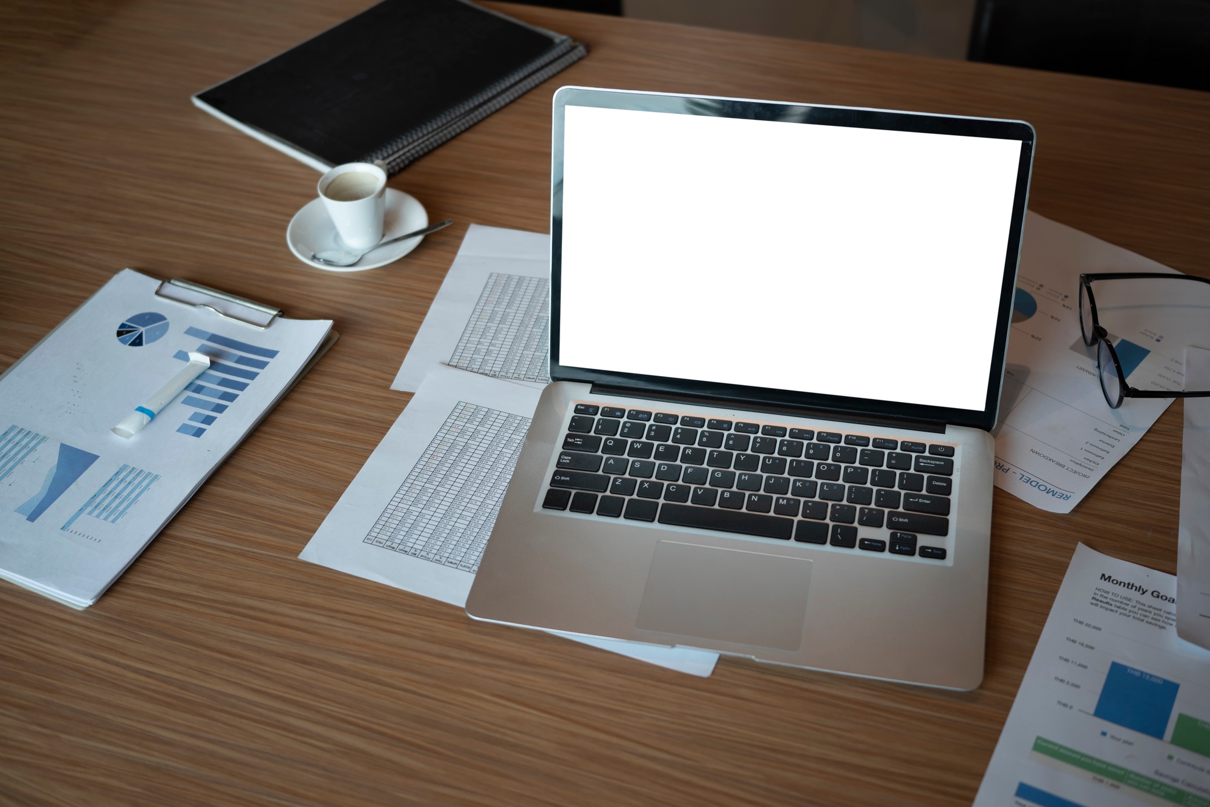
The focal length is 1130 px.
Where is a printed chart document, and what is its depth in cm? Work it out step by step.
Location: (445, 500)
Edges: (376, 450), (706, 675)
Span in the image = sqrt((706 - 376)^2 + (675 - 450)^2) = 399 px
True span ≈ 25.9 cm
Distance = focal length * true span / span in the image = 1130 * 25.9 / 399 = 73.4 cm
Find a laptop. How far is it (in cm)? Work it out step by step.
Location: (766, 383)
Edges: (722, 649), (814, 107)
Span in the image = sqrt((814 - 722)^2 + (649 - 107)^2) = 550 px
True span ≈ 34.8 cm
Distance = focal length * true span / span in the image = 1130 * 34.8 / 550 = 71.5 cm
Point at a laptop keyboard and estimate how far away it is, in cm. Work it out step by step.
Location: (756, 480)
Edges: (556, 458), (948, 502)
Span in the image = sqrt((948 - 556)^2 + (502 - 458)^2) = 394 px
True span ≈ 24.9 cm
Distance = focal length * true span / span in the image = 1130 * 24.9 / 394 = 71.4 cm
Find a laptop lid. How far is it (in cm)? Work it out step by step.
Location: (786, 255)
Edges: (550, 229), (1015, 276)
Span in the image = sqrt((1015 - 550)^2 + (276 - 229)^2) = 467 px
True span ≈ 30.0 cm
Distance = focal length * true span / span in the image = 1130 * 30.0 / 467 = 72.6 cm
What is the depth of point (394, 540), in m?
0.705
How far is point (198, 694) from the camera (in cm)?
63.9
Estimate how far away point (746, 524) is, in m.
0.690
